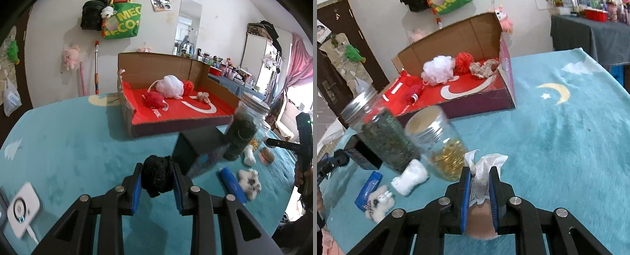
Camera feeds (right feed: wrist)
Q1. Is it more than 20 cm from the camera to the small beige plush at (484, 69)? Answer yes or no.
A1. yes

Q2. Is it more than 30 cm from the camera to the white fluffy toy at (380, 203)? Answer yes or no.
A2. no

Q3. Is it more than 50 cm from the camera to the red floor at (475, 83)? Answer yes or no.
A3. no

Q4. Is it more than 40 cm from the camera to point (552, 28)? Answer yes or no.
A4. yes

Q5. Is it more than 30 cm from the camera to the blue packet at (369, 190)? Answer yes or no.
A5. no

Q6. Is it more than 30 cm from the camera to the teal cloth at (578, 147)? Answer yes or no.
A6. no

